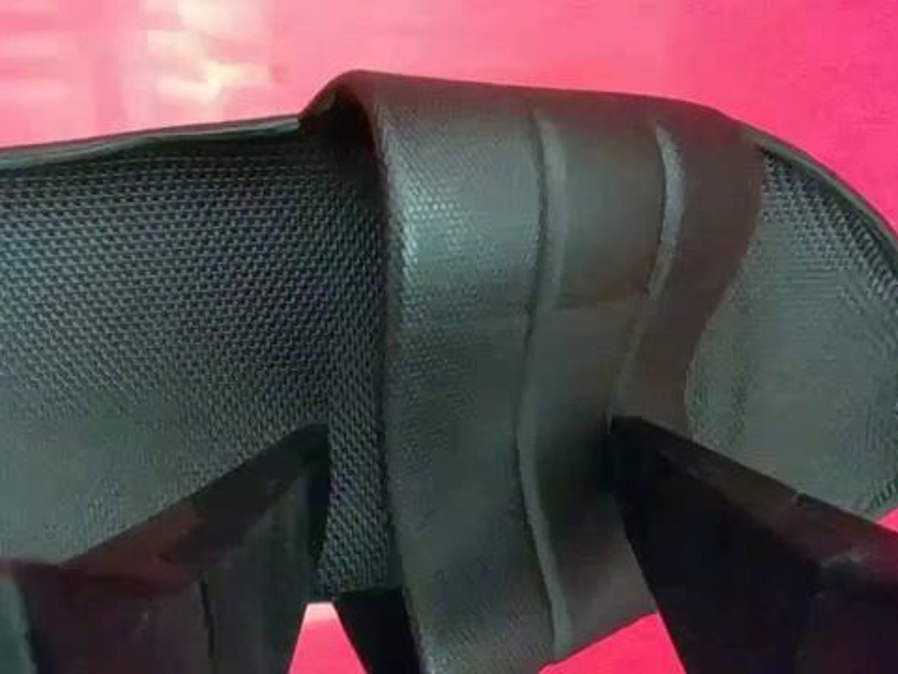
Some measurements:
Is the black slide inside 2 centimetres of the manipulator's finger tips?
Nope.
